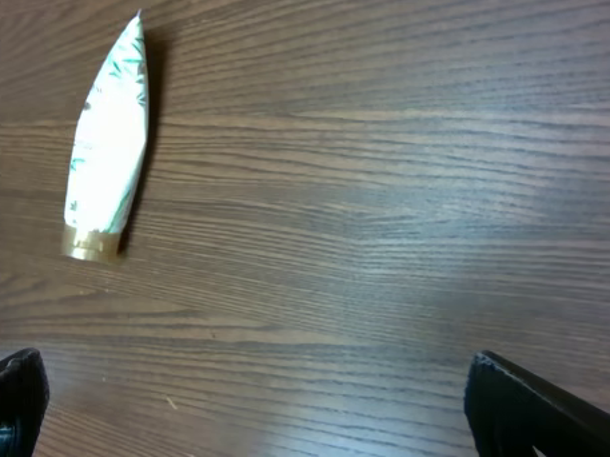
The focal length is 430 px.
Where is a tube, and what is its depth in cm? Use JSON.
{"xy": [107, 142], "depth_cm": 36.3}
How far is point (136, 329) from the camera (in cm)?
39.0
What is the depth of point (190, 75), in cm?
37.5
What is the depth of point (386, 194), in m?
0.302
